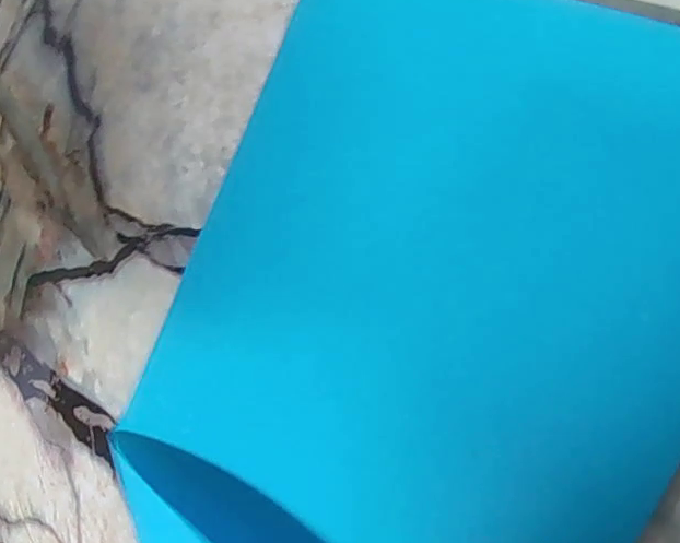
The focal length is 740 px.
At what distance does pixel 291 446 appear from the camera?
122mm

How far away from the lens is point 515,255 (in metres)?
0.103

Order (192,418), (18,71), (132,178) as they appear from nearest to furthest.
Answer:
(192,418) → (132,178) → (18,71)

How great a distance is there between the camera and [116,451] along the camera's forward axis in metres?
0.147

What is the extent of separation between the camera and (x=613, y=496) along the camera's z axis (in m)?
0.090

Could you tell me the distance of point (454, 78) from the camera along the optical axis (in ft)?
0.371

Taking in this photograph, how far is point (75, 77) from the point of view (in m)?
0.186

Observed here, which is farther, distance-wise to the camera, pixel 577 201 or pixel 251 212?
pixel 251 212

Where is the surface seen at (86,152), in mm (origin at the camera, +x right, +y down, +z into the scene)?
(-64, -31, 177)

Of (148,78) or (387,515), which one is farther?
(148,78)

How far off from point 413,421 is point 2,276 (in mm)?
142

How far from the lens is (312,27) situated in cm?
13.4

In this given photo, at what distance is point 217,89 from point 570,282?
0.086 meters

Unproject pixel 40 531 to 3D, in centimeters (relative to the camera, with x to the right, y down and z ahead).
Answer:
(-8.0, 6.7, 17.5)

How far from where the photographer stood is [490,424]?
10.2cm

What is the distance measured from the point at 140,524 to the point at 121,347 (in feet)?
0.134

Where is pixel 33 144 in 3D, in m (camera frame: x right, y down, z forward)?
(-0.087, -0.038, 0.195)

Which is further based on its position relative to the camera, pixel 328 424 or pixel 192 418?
pixel 192 418

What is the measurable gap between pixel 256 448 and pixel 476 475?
4.3 cm

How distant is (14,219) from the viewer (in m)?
0.198

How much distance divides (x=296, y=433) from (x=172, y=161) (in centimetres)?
6.7

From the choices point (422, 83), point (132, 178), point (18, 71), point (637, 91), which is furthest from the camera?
point (18, 71)

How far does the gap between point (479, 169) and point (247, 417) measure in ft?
0.196
